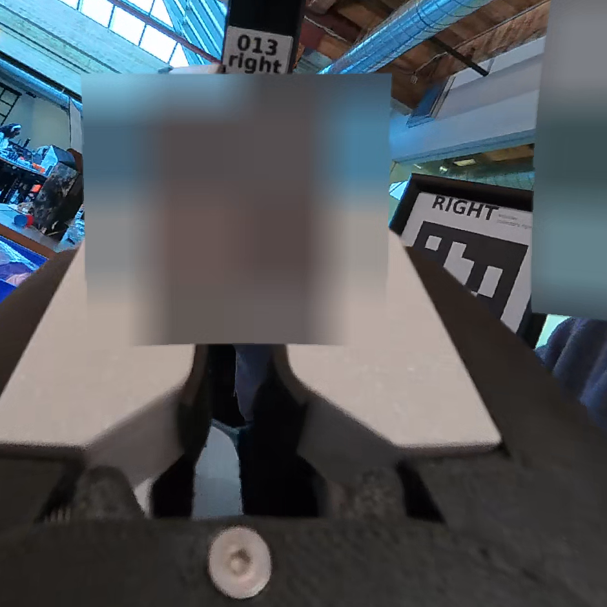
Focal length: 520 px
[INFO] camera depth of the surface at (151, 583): 5.2 cm.
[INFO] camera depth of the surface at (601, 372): 37.8 cm.
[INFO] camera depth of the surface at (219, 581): 5.5 cm.
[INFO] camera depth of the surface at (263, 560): 5.6 cm.
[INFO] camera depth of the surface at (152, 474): 7.7 cm.
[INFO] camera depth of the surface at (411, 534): 5.8 cm.
